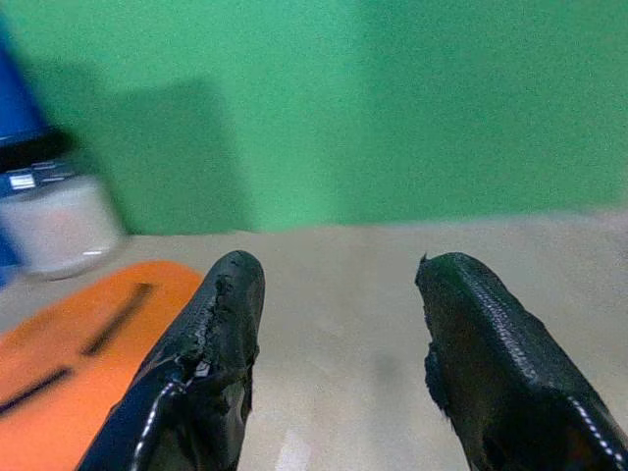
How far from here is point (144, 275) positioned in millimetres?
410

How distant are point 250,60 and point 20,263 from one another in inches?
15.27

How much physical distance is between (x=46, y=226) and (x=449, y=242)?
43.2 centimetres

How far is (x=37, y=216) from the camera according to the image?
1.425ft

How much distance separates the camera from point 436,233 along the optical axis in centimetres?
39.9

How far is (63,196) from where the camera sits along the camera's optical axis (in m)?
0.440

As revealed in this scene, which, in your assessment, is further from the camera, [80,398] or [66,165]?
[66,165]

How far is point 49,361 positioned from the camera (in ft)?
1.075

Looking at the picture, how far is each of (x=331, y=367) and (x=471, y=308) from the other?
21.3cm

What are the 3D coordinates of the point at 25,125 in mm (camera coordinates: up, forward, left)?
(137, 497, 364)

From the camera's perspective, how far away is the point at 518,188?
0.376 meters

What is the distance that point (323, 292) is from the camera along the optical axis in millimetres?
349

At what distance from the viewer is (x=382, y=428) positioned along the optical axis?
22.4cm

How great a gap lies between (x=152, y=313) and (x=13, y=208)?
0.719 feet

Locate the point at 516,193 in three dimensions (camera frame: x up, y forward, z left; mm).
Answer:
(38, 378, -193)

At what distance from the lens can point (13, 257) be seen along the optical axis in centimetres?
49.0

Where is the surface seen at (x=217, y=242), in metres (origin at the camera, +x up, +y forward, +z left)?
(-0.011, 0.472, 0.116)

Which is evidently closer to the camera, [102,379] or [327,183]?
[102,379]

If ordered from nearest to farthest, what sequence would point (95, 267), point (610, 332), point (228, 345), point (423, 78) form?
point (228, 345), point (610, 332), point (423, 78), point (95, 267)

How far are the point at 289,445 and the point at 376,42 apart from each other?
0.319 m

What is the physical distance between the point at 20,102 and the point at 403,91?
0.467 meters

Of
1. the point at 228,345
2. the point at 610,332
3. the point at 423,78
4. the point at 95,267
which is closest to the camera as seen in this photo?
the point at 228,345

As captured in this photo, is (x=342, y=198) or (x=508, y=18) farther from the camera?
(x=342, y=198)
